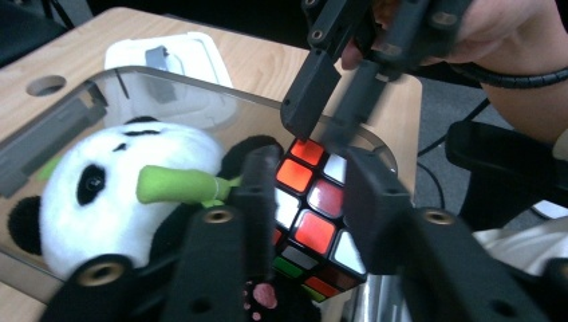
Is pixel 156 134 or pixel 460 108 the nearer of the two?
pixel 156 134

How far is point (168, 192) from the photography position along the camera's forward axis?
14.0 centimetres

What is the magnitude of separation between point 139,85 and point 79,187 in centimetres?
9.5

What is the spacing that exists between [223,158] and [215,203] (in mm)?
70

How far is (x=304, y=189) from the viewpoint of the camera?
14.1cm

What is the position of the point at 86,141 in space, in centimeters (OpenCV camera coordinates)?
(-13.3, -1.3, 19.5)

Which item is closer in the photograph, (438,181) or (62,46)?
(62,46)

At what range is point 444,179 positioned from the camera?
1.159 meters

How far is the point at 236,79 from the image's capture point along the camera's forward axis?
1.461 ft

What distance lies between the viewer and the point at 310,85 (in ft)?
0.427

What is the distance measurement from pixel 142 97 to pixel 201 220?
0.675 ft

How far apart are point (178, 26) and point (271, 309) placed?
0.555 m

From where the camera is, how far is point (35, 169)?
7.71 inches

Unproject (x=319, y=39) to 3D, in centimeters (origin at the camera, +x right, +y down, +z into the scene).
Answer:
(1.8, -6.0, 14.4)

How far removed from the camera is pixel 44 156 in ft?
0.655

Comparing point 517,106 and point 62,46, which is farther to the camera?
point 62,46

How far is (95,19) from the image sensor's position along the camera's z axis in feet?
1.773

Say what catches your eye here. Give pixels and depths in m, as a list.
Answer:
- plush panda [114, 195]: 0.173 m
- puzzle cube [315, 201]: 0.138 m
